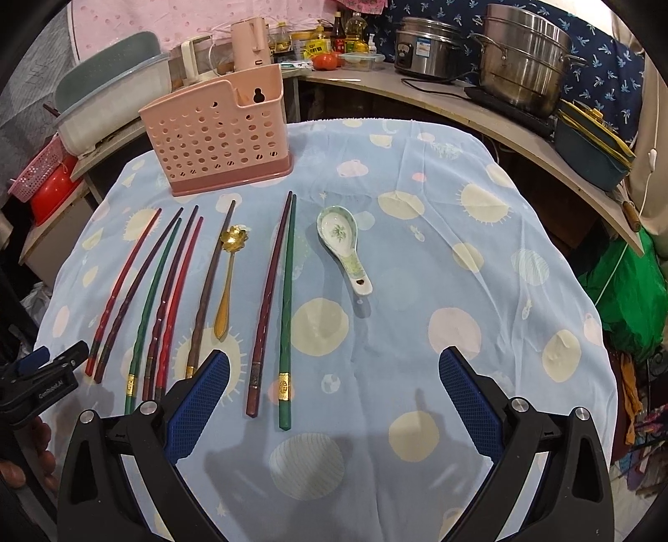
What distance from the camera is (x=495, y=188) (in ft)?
0.925

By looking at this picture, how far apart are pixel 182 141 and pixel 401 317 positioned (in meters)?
0.323

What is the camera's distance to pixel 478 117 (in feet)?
1.500

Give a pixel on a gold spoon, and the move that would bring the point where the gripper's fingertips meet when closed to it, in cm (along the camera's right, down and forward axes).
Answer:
(228, 275), offset (-10.2, -4.1, 9.8)

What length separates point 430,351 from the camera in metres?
0.179

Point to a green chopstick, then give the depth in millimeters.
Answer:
[287, 304], 206 millimeters

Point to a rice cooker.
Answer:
(425, 46)

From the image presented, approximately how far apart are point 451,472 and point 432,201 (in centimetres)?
27.0

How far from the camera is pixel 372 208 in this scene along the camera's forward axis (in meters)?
0.268

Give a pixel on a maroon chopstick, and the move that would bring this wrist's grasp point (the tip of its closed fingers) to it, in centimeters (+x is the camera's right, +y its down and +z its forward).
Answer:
[267, 304], offset (-5.7, -1.7, 7.7)

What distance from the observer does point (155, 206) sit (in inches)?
11.88

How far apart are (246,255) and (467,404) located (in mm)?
222

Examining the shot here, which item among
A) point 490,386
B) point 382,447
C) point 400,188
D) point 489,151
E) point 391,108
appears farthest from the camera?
point 391,108

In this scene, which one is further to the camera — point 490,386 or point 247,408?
point 247,408

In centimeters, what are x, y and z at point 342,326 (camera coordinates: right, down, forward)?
(0.5, 3.5, 19.5)

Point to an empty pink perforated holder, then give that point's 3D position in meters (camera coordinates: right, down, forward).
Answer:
(221,138), at (-0.139, -0.173, 0.258)

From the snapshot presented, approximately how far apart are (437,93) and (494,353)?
0.727m

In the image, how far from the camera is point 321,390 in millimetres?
168

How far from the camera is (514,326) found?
0.600 feet

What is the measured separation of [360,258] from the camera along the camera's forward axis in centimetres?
23.2

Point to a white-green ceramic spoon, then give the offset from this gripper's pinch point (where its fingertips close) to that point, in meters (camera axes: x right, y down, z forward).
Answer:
(342, 242), offset (0.005, -0.073, 0.113)

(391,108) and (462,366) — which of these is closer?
(462,366)

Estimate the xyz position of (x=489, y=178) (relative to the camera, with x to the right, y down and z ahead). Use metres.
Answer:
(0.211, -0.141, 0.292)
